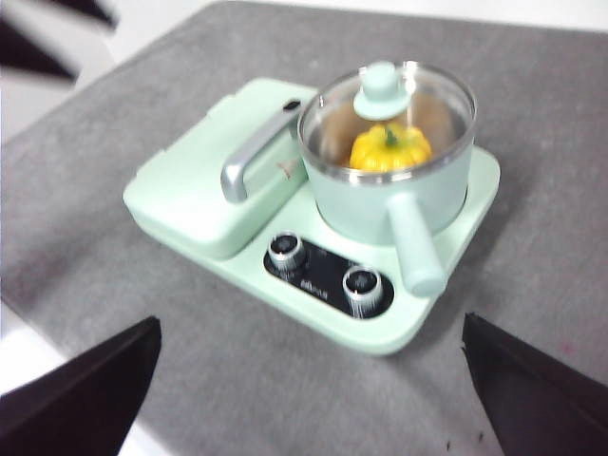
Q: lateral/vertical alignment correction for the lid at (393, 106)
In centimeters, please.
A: 6.8 right, 3.6 up
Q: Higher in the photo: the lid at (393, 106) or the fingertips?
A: the lid at (393, 106)
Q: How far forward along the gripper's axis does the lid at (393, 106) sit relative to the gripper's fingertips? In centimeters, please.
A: 26.4
